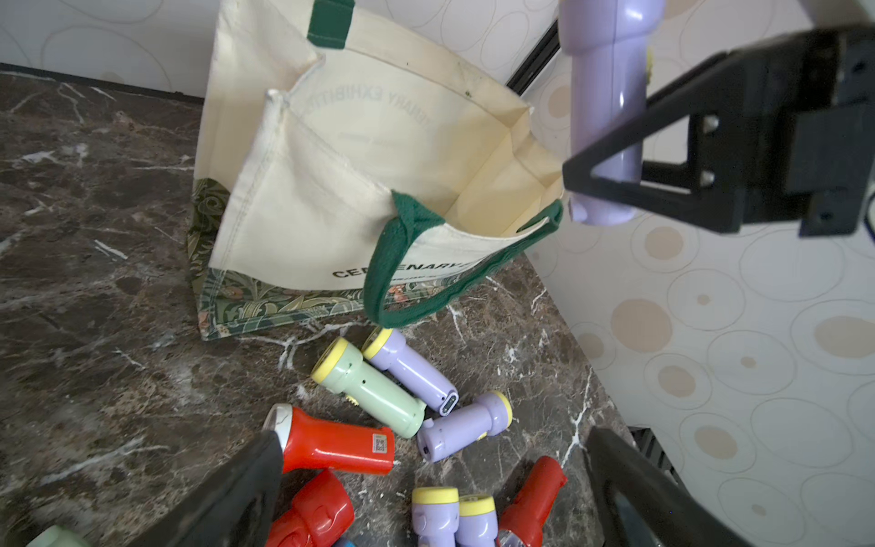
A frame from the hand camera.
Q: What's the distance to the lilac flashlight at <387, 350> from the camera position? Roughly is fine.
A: 330 millimetres
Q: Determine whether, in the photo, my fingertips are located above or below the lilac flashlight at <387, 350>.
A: below
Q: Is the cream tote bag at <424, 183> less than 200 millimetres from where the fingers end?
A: no
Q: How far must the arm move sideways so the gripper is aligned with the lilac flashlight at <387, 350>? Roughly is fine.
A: left: 49 millimetres
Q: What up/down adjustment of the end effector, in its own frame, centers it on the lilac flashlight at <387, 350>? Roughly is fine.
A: down: 130 millimetres
